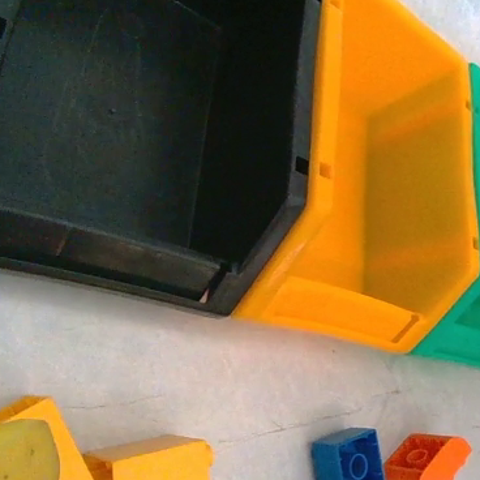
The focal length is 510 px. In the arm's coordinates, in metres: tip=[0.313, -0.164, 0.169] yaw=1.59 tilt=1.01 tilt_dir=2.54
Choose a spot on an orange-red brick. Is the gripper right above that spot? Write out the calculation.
Orange-red brick: pixel (423, 472)
Spot straight below the gripper: (76, 432)
Error right in the picture ≈ 0.193 m
Error up in the picture ≈ -0.028 m
Picture right, in the arm's axes = (cos(yaw), sin(yaw)) = (cos(1.59), sin(1.59)) = (-0.019, 1.000)
Picture up, in the arm's axes = (-sin(yaw), cos(yaw)) = (-1.000, -0.019)
Move = error right × picture right + error up × picture up = 0.193 × (-0.019, 1.000) + (-0.028) × (-1.000, -0.019) = (0.024, 0.194) m
Goal = tip + move = (0.313, -0.164) + (0.024, 0.194) = (0.337, 0.030) m
Distance to move = √(0.024² + 0.194²) = 0.195 m
Lined up (within 0.02 m)? 0.195 ≥ 0.02, so no
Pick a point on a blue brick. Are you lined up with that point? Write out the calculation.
Blue brick: pixel (350, 466)
Spot straight below the gripper: (76, 432)
Error right in the picture ≈ 0.143 m
Error up in the picture ≈ -0.021 m
Picture right, in the arm's axes = (cos(yaw), sin(yaw)) = (cos(1.59), sin(1.59)) = (-0.019, 1.000)
Picture up, in the arm's axes = (-sin(yaw), cos(yaw)) = (-1.000, -0.019)
Move = error right × picture right + error up × picture up = 0.143 × (-0.019, 1.000) + (-0.021) × (-1.000, -0.019) = (0.018, 0.143) m
Goal = tip + move = (0.313, -0.164) + (0.018, 0.143) = (0.331, -0.021) m
Distance to move = √(0.018² + 0.143²) = 0.144 m
Lined up (within 0.02 m)? 0.144 ≥ 0.02, so no
